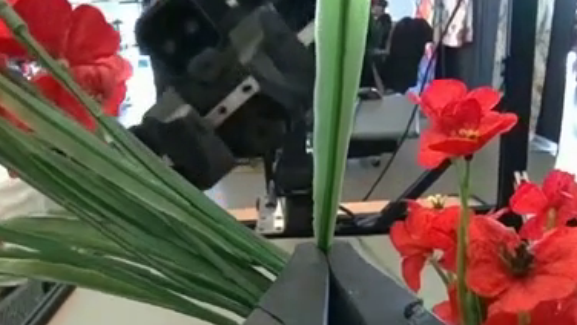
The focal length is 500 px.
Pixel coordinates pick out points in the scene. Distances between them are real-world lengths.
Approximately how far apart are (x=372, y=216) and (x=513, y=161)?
0.840ft

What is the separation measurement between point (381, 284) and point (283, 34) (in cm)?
23.3

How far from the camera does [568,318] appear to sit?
137 millimetres

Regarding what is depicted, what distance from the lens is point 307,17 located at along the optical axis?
312 millimetres

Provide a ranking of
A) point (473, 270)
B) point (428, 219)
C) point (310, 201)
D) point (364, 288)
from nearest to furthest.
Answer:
point (364, 288), point (473, 270), point (428, 219), point (310, 201)

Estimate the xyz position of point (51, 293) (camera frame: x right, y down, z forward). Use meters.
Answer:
(-0.357, 0.198, 0.729)

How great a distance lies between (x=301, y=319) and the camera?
2.73 inches

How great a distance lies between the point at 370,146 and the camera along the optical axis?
4.485 feet

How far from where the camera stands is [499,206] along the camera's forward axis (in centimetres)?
88.1

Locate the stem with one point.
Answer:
(338,77)

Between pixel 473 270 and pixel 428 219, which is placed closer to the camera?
pixel 473 270

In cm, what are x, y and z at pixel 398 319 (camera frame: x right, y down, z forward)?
(1.5, 2.2, 6.9)

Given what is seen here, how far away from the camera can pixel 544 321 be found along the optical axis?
5.48 inches

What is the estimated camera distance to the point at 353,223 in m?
0.889

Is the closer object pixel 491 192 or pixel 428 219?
pixel 428 219

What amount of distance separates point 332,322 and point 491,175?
2.907 feet

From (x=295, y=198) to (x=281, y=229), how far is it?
2.34 inches

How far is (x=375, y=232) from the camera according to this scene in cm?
87.8
